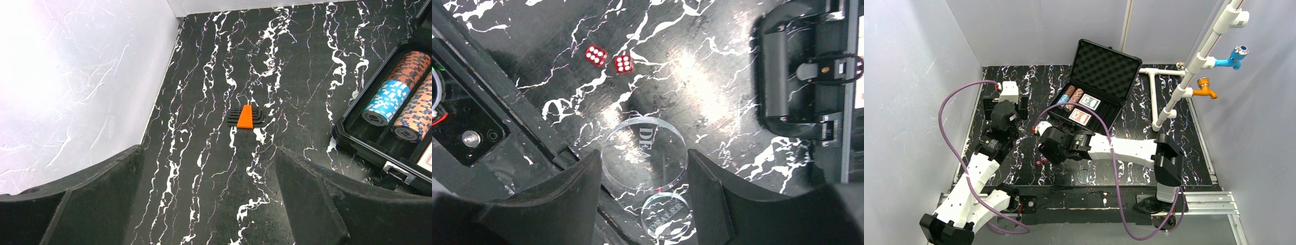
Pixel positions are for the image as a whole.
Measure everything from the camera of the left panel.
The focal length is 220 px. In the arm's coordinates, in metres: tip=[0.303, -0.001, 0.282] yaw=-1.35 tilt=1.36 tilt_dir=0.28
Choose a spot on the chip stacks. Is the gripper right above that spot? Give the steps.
Chip stacks: at (394, 94)
Spot straight below the gripper: (251, 203)
Error right in the picture ≈ 0.240 m
Error up in the picture ≈ 0.148 m
Picture right, in the arm's axes = (cos(yaw), sin(yaw)) = (cos(-1.35), sin(-1.35)) = (0.219, -0.976)
Picture up, in the arm's axes = (-sin(yaw), cos(yaw)) = (0.976, 0.219)
Move = error right · picture right + error up · picture up = 0.240 · (0.219, -0.976) + 0.148 · (0.976, 0.219) = (0.197, -0.202) m
Goal = tip + move = (0.303, -0.001) + (0.197, -0.202) = (0.500, -0.203) m
Length of the move = √(0.197² + (-0.202)²) = 0.282 m
Lined up (within 0.02 m)? 0.282 ≥ 0.02, so no
